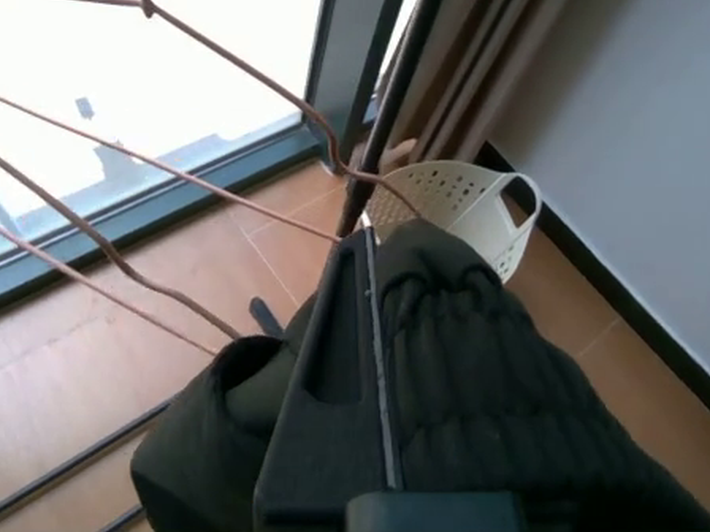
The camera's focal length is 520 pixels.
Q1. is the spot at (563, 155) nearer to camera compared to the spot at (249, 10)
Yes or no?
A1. No.

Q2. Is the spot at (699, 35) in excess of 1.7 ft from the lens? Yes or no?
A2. Yes.

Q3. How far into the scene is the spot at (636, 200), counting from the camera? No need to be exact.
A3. The range from the camera to the spot at (636, 200) is 5 ft.

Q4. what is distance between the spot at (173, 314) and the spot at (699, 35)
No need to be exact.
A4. The straight-line distance between the spot at (173, 314) and the spot at (699, 35) is 4 ft.

